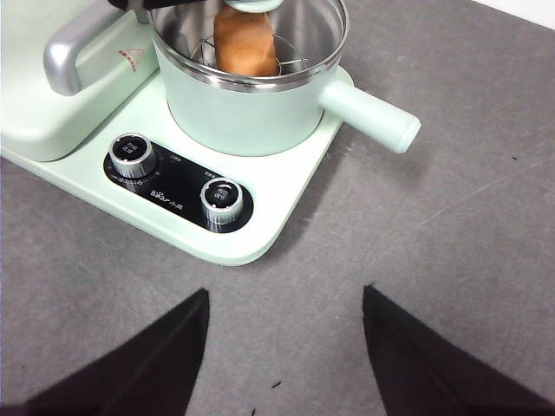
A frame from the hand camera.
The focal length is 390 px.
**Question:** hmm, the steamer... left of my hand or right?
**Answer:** left

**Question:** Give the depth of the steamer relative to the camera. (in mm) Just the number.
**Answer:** 307

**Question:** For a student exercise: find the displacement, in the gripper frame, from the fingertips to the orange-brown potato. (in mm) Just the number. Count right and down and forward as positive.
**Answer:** (-30, -81, 227)

